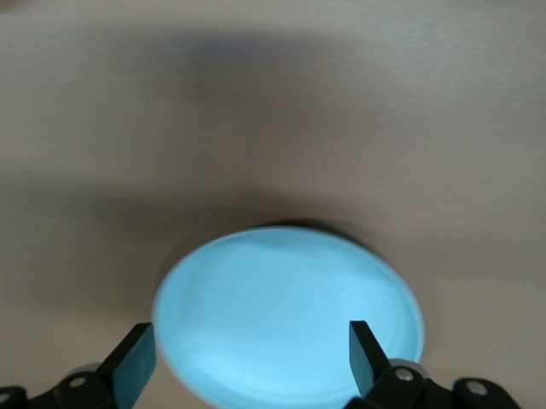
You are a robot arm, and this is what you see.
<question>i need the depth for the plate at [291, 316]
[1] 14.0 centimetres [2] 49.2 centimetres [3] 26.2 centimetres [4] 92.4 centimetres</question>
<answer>3</answer>
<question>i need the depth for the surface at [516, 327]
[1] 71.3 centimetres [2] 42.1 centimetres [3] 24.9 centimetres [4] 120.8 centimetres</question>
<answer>3</answer>
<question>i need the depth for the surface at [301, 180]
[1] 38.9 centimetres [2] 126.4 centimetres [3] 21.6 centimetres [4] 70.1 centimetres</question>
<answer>3</answer>
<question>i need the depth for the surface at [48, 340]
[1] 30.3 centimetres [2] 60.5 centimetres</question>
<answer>1</answer>
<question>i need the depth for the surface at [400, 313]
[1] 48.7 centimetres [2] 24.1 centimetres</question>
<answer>2</answer>
